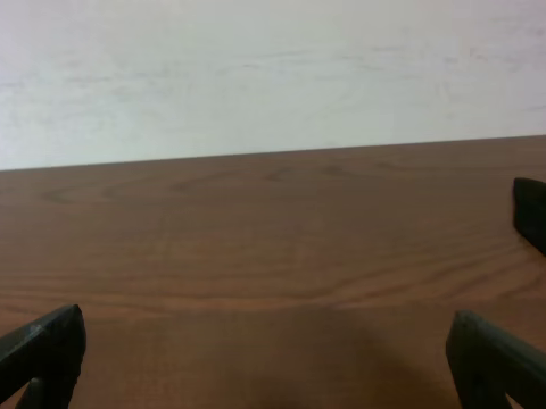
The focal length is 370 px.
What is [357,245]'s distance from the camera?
0.391 m

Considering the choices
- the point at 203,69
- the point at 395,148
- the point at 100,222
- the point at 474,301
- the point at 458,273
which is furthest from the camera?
the point at 395,148

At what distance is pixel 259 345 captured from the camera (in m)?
0.291

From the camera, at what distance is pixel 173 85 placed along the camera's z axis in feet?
1.832

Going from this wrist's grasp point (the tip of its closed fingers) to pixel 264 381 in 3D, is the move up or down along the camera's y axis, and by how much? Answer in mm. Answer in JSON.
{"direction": "down", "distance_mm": 93}

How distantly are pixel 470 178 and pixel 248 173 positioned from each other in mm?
308

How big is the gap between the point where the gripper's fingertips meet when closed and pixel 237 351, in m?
0.210

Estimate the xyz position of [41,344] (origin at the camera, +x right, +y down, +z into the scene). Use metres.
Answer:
(-0.049, 0.030, 0.077)

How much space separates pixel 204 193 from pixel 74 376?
42.2 cm

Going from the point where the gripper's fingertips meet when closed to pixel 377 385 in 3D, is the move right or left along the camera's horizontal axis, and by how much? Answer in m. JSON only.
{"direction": "right", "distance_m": 0.074}

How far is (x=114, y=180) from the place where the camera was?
56.3 centimetres

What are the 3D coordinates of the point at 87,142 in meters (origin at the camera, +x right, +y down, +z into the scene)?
(-0.310, -0.103, 0.607)

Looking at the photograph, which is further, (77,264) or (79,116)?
(79,116)

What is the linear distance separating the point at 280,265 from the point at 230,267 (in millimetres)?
51

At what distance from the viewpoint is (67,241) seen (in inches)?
16.83

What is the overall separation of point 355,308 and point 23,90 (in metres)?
0.582

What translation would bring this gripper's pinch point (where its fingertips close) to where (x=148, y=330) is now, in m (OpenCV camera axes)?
(-0.104, 0.072, 0.216)

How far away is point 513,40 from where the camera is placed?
0.533 m

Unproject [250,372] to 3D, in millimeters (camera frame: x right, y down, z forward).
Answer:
(-16, 124, 272)

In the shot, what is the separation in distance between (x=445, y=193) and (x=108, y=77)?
0.506 m

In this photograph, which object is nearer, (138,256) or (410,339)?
(410,339)

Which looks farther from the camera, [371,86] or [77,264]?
[371,86]

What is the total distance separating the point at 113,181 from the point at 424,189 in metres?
0.449

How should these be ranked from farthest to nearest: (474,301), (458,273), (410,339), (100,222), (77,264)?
(100,222) → (77,264) → (458,273) → (474,301) → (410,339)

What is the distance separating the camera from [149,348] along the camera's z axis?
0.966 ft

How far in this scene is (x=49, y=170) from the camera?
61.0cm

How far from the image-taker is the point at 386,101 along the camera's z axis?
57.6 cm
